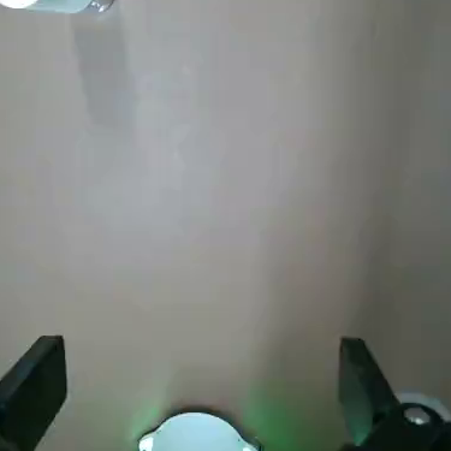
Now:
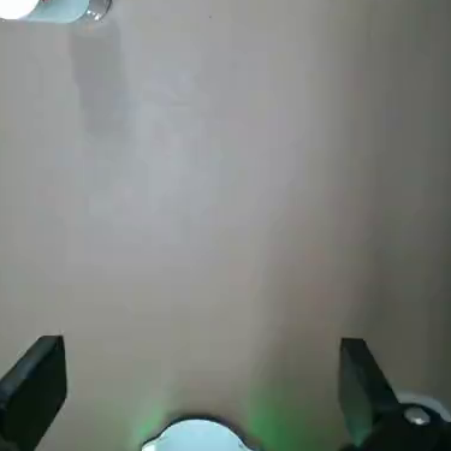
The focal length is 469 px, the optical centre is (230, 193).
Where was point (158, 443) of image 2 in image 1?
[156, 435]
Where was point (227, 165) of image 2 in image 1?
[230, 159]
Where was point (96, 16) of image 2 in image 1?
[101, 7]
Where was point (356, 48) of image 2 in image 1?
[360, 45]
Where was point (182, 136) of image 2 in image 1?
[185, 130]
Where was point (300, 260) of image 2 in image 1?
[300, 256]
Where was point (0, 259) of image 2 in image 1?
[1, 250]
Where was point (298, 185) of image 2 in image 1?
[300, 181]
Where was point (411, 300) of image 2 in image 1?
[411, 297]
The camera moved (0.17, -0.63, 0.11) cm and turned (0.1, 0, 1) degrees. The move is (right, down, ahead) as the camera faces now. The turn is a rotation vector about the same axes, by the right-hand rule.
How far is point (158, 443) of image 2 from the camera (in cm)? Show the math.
In image 1: (156, 435)
Lens distortion: small
Corrected for the turn = (156, 435) rotated by (-0.1, 0, -1) degrees = (160, 437)
Disparity in y = 437 - 443 = -6 px, too small to triangulate
Depth by eye: about 72.0 cm
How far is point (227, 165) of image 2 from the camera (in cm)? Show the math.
In image 1: (230, 159)
Lens distortion: small
Corrected for the turn = (230, 159) rotated by (-0.1, 0, -1) degrees = (229, 160)
Disparity in y = 160 - 165 = -5 px, too small to triangulate
Depth by eye: about 58.7 cm
